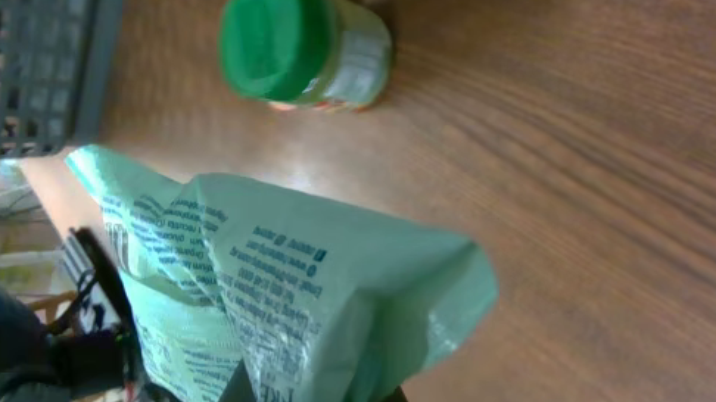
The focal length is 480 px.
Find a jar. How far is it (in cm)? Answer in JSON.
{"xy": [305, 44], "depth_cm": 24.0}
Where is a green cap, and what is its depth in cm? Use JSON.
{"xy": [276, 18], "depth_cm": 24.7}
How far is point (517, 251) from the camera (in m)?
0.247
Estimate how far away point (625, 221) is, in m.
0.214
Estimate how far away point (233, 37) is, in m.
0.272
